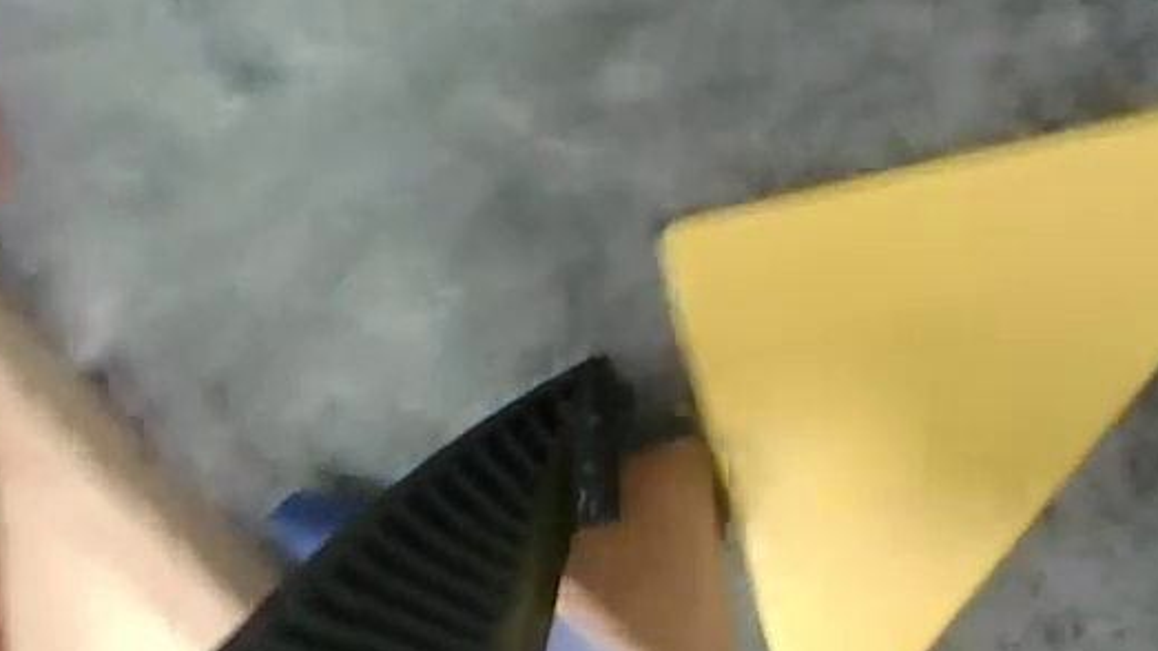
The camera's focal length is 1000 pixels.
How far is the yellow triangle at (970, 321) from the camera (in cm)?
11.0
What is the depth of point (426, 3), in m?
0.110
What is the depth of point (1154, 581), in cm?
12.2
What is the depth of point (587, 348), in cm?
12.2
